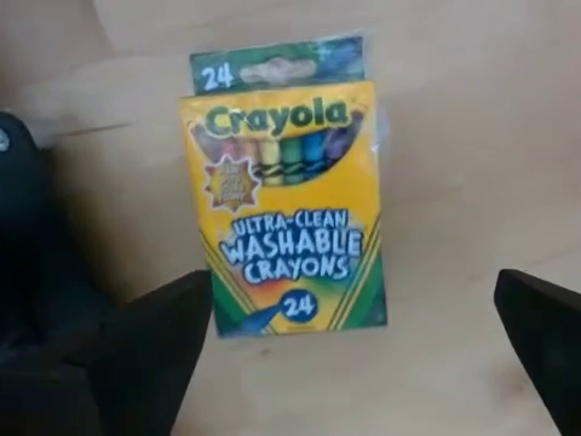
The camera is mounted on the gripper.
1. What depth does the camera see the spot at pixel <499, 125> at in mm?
162
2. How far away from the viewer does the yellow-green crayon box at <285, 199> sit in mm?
142
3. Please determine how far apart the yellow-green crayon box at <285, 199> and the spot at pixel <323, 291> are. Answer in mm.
39
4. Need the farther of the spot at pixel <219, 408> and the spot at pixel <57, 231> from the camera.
spot at pixel <219, 408>
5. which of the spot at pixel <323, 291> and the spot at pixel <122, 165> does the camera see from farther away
spot at pixel <122, 165>
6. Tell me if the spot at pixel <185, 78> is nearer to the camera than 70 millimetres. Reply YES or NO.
NO
